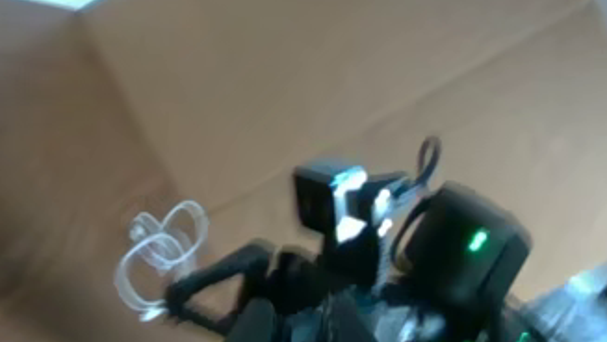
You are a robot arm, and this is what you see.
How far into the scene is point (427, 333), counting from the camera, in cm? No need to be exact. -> Approximately 40 cm
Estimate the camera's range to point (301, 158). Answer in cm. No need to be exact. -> Approximately 103 cm
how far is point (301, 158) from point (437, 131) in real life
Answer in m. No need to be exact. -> Approximately 0.23 m
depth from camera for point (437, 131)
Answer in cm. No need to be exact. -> Approximately 101 cm
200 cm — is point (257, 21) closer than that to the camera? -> Yes
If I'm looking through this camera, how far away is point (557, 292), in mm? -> Approximately 1088 mm
